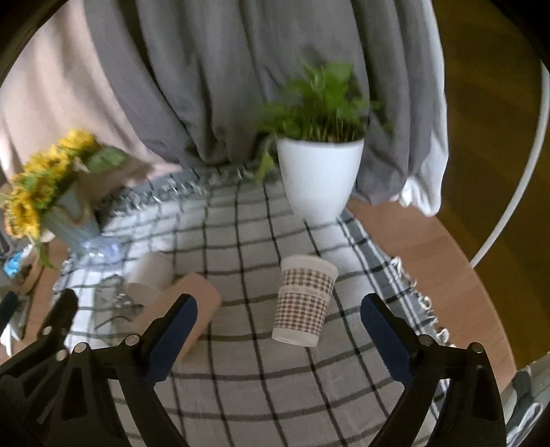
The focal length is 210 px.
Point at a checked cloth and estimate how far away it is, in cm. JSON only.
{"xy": [243, 388], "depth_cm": 19.5}
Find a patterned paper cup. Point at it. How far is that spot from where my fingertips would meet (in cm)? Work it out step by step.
Where the fingertips would meet: at (279, 294), depth: about 12.9 cm
Patterned paper cup: at (308, 276), depth: about 22.5 cm
Ahead = object depth - fingertip depth = 22.5 - 12.9 = 9.6 cm
Right of the fingertips: about 3.3 cm
Down from the fingertips: about 0.8 cm
Distance = sqrt(ahead^2 + right^2 + down^2) = sqrt(9.6^2 + 3.3^2 + 0.8^2) = 10.2 cm
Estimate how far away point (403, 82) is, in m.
0.21
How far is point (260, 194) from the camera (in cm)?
44.1
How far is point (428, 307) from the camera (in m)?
0.24
